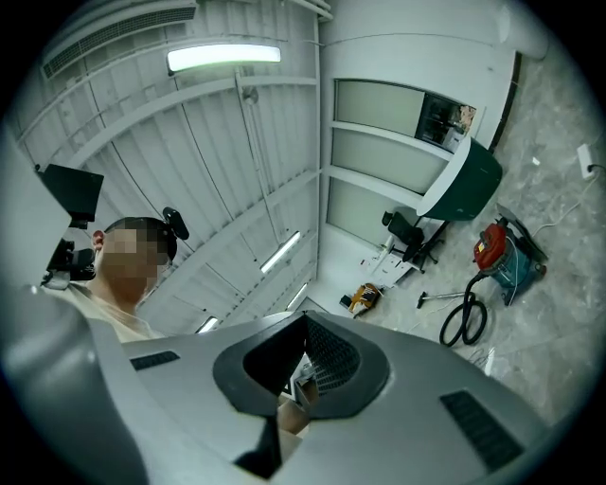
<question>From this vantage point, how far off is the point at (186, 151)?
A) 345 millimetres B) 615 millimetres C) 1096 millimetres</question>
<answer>C</answer>
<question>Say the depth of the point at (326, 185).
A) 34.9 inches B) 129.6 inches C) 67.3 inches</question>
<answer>B</answer>
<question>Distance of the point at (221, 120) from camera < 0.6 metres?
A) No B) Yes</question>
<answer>A</answer>
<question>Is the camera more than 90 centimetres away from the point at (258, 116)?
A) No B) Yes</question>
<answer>B</answer>
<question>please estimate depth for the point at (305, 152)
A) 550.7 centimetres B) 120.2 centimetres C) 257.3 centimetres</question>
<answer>C</answer>
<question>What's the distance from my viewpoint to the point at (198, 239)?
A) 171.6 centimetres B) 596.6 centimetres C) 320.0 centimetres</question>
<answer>A</answer>
